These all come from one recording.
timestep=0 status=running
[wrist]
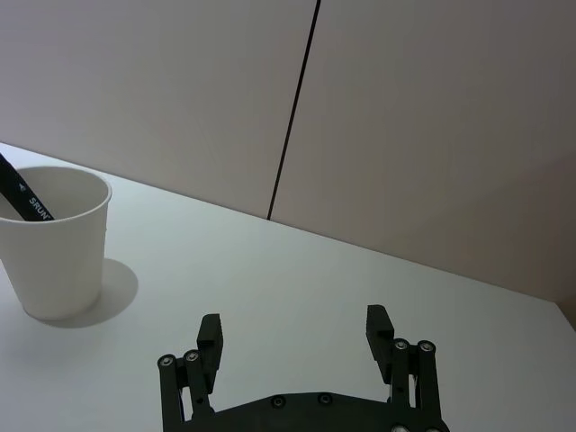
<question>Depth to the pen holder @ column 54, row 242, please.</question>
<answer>It's roughly 251 millimeters from the lens.</answer>
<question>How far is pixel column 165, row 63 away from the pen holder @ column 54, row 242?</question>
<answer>Just about 275 millimeters.</answer>
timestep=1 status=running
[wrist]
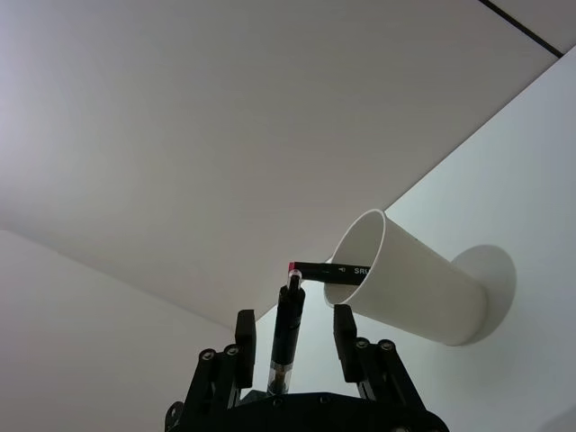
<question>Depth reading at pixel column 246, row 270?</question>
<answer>I'd say 792 millimeters.</answer>
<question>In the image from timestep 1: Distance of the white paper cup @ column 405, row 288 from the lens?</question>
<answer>Looks like 256 millimeters.</answer>
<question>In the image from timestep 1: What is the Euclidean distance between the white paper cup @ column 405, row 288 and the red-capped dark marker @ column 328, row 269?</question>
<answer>Close to 78 millimeters.</answer>
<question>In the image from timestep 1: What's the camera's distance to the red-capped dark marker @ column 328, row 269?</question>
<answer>It's about 317 millimeters away.</answer>
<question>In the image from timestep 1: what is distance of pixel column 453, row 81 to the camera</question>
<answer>Its depth is about 390 millimeters.</answer>
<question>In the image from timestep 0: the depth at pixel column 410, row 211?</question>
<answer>Approximately 462 millimeters.</answer>
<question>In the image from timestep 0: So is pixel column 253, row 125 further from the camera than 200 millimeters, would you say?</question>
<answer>yes</answer>
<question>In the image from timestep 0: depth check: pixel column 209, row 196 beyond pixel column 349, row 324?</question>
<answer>yes</answer>
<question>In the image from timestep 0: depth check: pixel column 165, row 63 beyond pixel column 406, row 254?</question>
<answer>no</answer>
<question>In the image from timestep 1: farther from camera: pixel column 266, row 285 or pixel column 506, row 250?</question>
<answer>Pixel column 266, row 285 is the more distant one.</answer>
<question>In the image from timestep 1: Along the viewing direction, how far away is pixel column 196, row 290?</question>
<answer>Roughly 940 millimeters.</answer>
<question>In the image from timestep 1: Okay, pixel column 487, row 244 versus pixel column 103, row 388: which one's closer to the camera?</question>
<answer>It looks like pixel column 487, row 244 is nearer.</answer>
